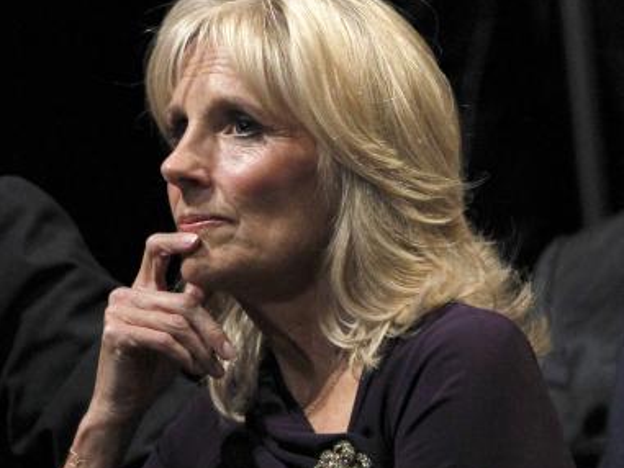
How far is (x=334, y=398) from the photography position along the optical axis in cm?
560

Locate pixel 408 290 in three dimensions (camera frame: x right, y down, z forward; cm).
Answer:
(12, 7, 559)

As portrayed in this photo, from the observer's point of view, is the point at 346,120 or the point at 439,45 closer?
the point at 346,120

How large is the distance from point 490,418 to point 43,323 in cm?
140

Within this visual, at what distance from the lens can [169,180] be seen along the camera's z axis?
5.71 m

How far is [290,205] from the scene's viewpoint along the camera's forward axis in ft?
18.5

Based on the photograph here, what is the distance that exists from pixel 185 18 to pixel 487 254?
488 millimetres

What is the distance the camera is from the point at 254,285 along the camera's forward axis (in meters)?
5.67

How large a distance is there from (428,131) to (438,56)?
7.98 feet

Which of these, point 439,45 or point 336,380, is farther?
point 439,45

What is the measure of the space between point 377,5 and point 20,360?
3.09 feet

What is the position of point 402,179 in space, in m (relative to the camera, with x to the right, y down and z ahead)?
(0.11, -0.07, 5.66)

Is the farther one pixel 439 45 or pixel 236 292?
pixel 439 45

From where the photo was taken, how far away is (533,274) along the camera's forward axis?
8.23m

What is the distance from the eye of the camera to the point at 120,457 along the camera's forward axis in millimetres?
5904

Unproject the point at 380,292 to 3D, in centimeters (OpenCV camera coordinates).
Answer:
(8, 7, 558)

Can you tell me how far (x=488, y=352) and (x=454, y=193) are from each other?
1.77 ft

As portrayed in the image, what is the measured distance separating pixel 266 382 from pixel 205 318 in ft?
0.37

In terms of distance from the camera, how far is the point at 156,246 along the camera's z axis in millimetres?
5692

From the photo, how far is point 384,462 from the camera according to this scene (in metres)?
5.39

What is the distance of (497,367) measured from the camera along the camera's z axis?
5269 millimetres
